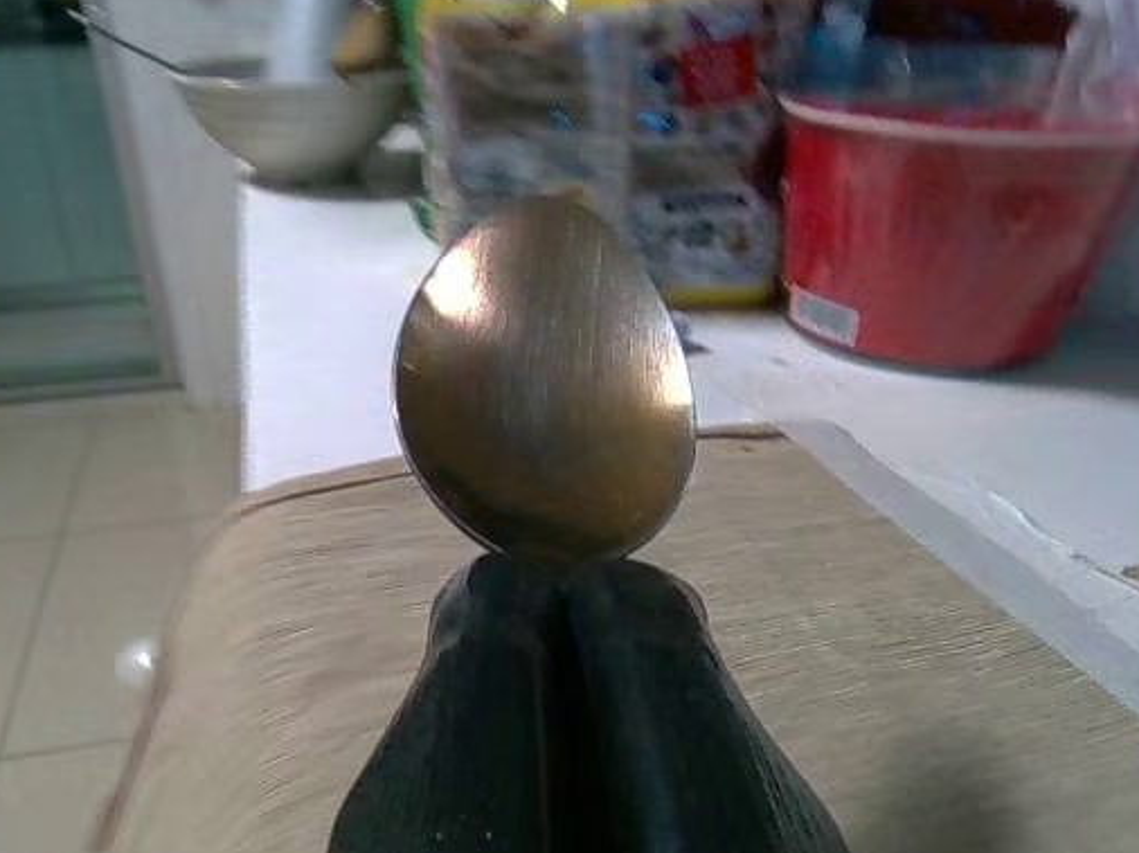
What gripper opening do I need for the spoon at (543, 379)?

43 mm.

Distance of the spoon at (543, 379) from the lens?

127 mm.

